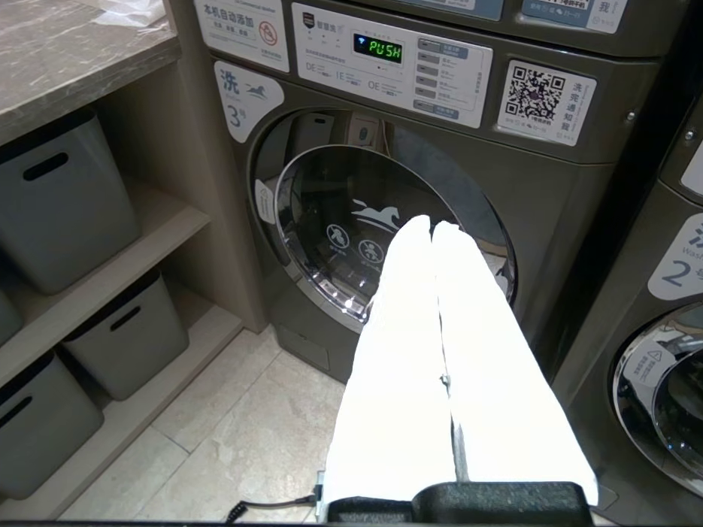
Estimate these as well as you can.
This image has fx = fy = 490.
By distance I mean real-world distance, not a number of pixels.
the spot at (445, 76) to the spot at (586, 265) dist: 36.9cm
the spot at (583, 142) depth value: 57.0cm
closer: the spot at (43, 434) or the spot at (589, 111): The spot at (589, 111)
the spot at (34, 467) depth: 110.0cm
estimated depth of the spot at (445, 76): 59.7cm
depth difference (the spot at (134, 480) farther than the spot at (586, 265)): 45.8cm
d(the spot at (34, 467), the spot at (589, 111)): 126.4cm
